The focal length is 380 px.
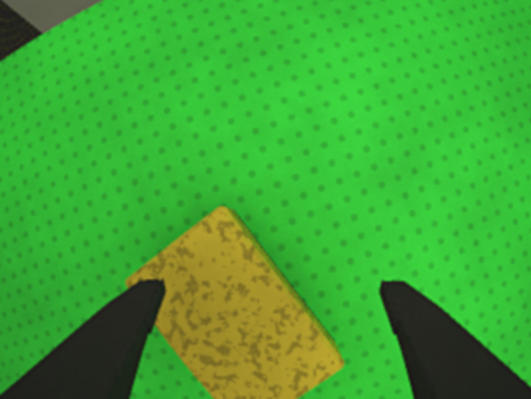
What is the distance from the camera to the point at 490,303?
19.0cm

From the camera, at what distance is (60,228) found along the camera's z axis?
0.20 m

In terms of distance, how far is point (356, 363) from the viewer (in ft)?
0.63

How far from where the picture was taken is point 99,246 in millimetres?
202

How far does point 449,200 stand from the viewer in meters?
0.20

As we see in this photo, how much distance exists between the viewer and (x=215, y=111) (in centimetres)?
20.4

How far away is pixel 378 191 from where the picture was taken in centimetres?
19.7

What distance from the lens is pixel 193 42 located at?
0.21m

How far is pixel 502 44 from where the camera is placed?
20.0 cm

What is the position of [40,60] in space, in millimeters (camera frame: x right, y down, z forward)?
(-152, -94, 212)

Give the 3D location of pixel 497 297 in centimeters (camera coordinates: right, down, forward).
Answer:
(13.7, 5.8, 19.0)

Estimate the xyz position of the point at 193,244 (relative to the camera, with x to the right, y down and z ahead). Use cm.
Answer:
(-3.2, 2.0, 16.5)
